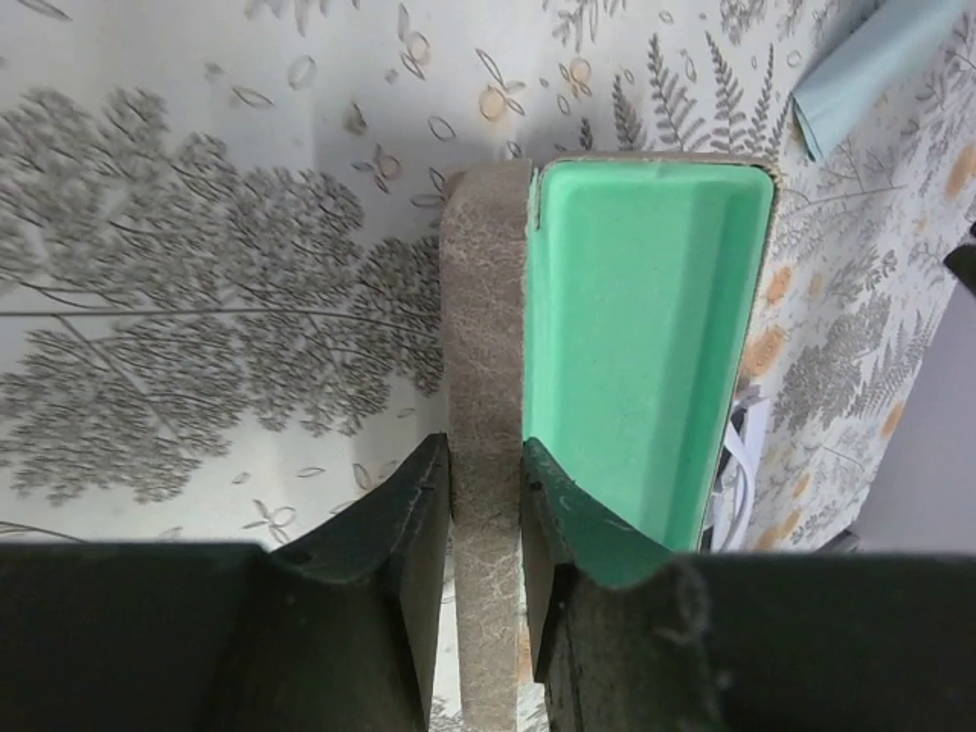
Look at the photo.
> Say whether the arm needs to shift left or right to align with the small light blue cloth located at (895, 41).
Right
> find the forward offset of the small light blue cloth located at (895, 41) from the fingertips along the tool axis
Approx. 17 centimetres
